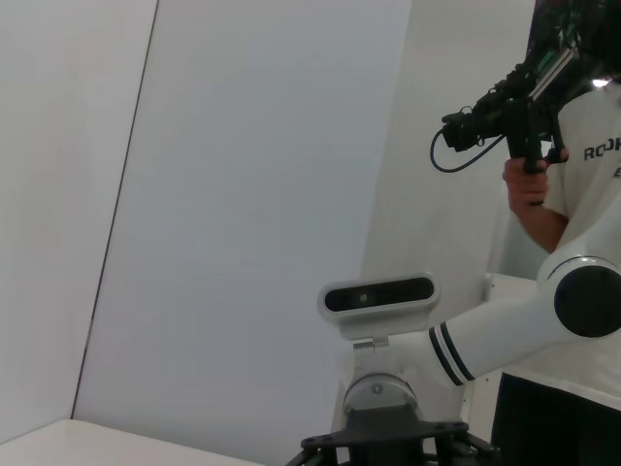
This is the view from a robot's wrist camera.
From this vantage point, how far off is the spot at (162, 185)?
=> 925 millimetres
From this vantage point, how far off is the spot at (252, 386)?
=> 889 millimetres
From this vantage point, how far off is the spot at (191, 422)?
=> 884 millimetres
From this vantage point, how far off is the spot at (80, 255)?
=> 839 millimetres
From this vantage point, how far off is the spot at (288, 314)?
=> 900 millimetres
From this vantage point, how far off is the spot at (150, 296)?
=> 906 millimetres
